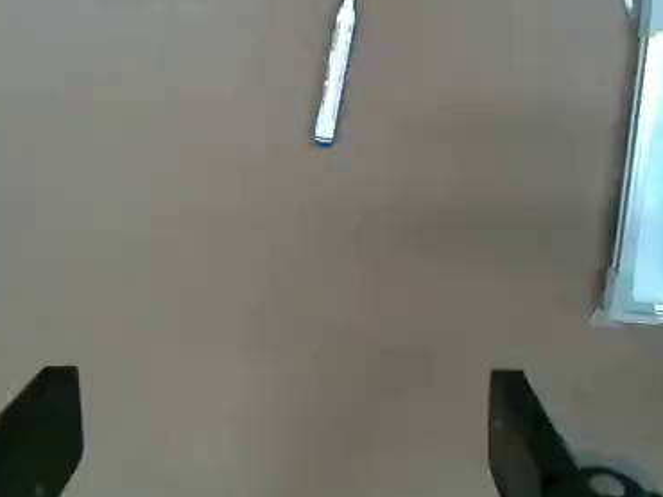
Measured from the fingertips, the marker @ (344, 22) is 0.448 meters away.
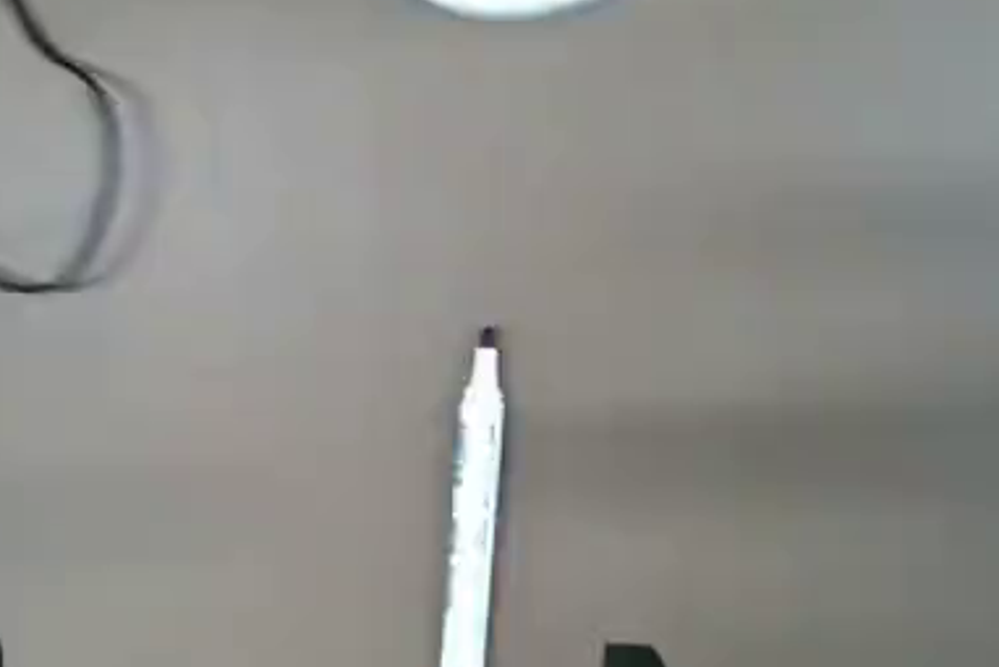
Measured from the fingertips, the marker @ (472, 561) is 0.219 meters away.
